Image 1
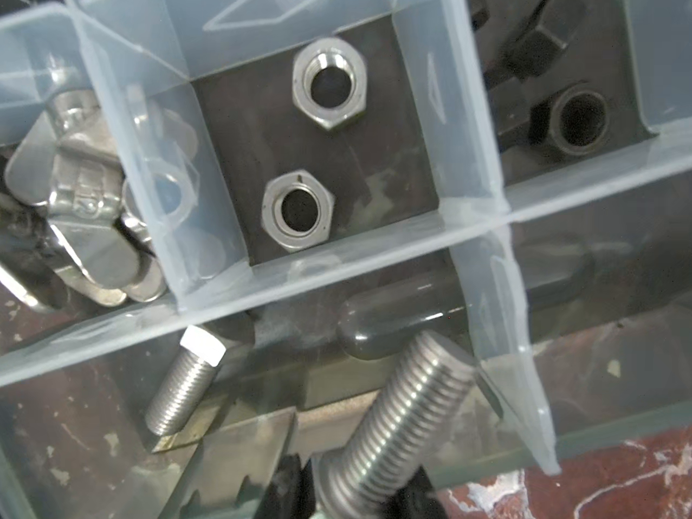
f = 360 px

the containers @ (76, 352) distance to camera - 3.4 inches
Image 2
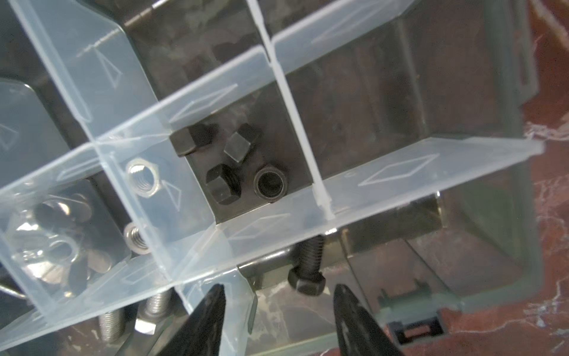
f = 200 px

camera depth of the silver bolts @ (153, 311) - 5.6 inches
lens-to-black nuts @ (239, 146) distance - 4.2 inches
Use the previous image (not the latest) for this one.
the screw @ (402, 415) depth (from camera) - 3.0 inches
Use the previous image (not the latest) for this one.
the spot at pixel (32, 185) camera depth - 4.4 inches
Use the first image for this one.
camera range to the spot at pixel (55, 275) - 4.7 inches
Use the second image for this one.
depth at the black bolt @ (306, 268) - 4.9 inches
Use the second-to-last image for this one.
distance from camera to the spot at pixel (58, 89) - 4.1 inches
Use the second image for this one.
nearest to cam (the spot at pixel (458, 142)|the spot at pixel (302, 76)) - the spot at pixel (458, 142)
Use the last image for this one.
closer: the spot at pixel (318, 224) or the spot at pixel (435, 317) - the spot at pixel (318, 224)
